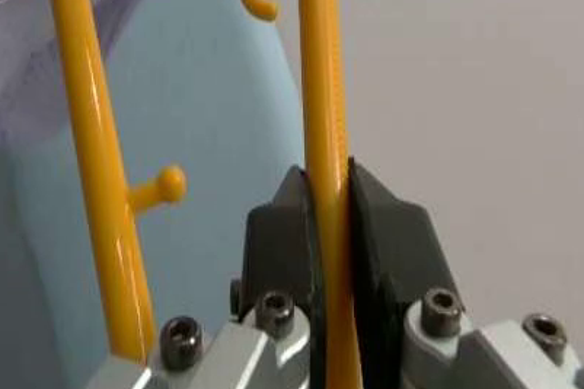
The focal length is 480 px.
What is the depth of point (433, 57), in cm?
67.7
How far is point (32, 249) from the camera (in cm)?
61.8
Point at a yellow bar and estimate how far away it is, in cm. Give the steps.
Position in the image: (123, 284)
Edges: (71, 109), (109, 102)
Size in the image = √((109 - 71)² + (109 - 102)²) = 39 px
True size ≈ 1.0 cm
Distance = focal length × true size / size in the image = 480 × 1.0 / 39 = 12.3 cm
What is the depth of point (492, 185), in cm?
65.2
